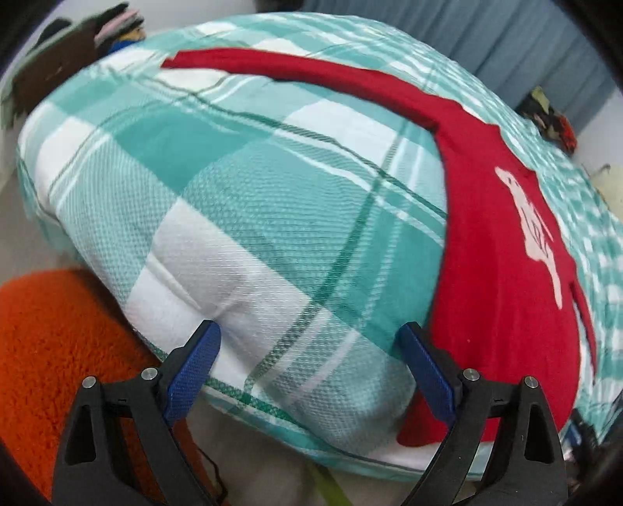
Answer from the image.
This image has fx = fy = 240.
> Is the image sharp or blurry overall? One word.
Blurry
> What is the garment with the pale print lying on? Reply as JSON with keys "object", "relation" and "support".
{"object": "red long-sleeved top", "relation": "on", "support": "bed with a teal and white plaid cover"}
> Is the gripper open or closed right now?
The gripper is open, with a wide gap between its two fingers.
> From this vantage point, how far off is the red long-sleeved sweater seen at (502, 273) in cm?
13.2
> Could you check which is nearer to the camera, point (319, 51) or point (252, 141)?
point (252, 141)
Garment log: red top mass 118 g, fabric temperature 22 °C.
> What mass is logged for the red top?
The red top's logged mass is 118 g.
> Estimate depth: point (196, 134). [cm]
12.4
